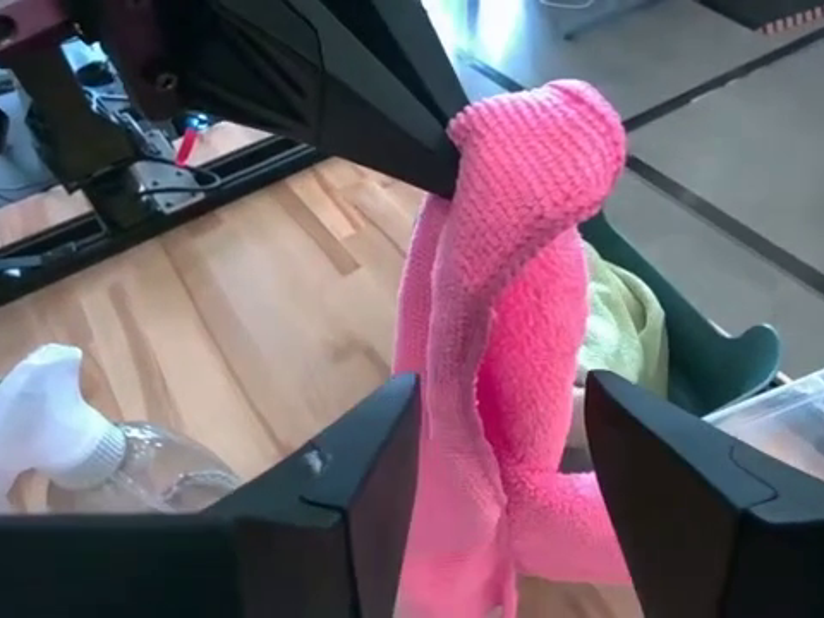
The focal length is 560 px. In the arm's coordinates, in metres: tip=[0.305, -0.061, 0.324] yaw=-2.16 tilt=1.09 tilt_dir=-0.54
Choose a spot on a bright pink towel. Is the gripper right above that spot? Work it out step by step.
Bright pink towel: pixel (510, 517)
Going straight down, the gripper lands at: (521, 466)
Error right in the picture ≈ -0.003 m
Error up in the picture ≈ -0.008 m
Picture right, in the arm's axes = (cos(yaw), sin(yaw)) = (cos(-2.16), sin(-2.16)) = (-0.556, -0.831)
Picture up, in the arm's axes = (-sin(yaw), cos(yaw)) = (0.831, -0.556)
Move = error right * picture right + error up * picture up = -0.003 * (-0.556, -0.831) + (-0.008) * (0.831, -0.556) = (-0.005, 0.007) m
Goal = tip + move = (0.305, -0.061) + (-0.005, 0.007) = (0.300, -0.054) m
Length of the move = sqrt((-0.005)^2 + 0.007^2) = 0.009 m
Lined up (within 0.02 m)? 0.009 < 0.02, so yes
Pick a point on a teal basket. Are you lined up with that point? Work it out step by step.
Teal basket: pixel (725, 366)
Going straight down, the gripper lands at: (521, 466)
Error right in the picture ≈ 0.164 m
Error up in the picture ≈ 0.189 m
Picture right, in the arm's axes = (cos(yaw), sin(yaw)) = (cos(-2.16), sin(-2.16)) = (-0.556, -0.831)
Picture up, in the arm's axes = (-sin(yaw), cos(yaw)) = (0.831, -0.556)
Move = error right * picture right + error up * picture up = 0.164 * (-0.556, -0.831) + 0.189 * (0.831, -0.556) = (0.066, -0.241) m
Goal = tip + move = (0.305, -0.061) + (0.066, -0.241) = (0.371, -0.302) m
Length of the move = sqrt(0.066^2 + (-0.241)^2) = 0.250 m
Lined up (within 0.02 m)? 0.250 >= 0.02, so no
